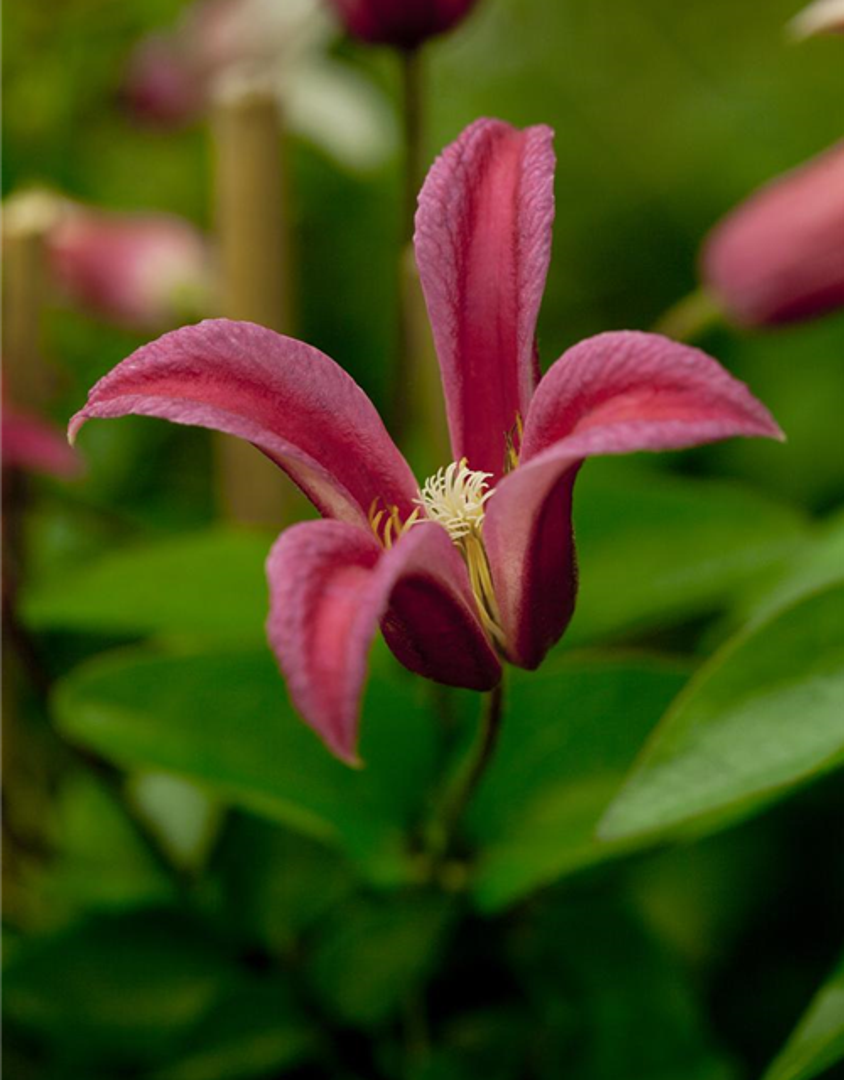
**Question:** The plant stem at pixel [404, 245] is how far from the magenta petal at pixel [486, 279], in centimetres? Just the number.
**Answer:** 6.1

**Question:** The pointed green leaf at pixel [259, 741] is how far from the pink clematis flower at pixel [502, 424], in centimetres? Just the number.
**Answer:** 5.2

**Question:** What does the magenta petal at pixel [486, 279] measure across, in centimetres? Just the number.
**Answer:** 1.1

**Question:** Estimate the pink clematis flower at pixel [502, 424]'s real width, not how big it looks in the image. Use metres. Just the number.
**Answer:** 0.049

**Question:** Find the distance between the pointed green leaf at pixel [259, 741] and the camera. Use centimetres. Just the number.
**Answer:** 22.7

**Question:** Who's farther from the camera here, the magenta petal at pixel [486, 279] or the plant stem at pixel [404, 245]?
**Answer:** plant stem

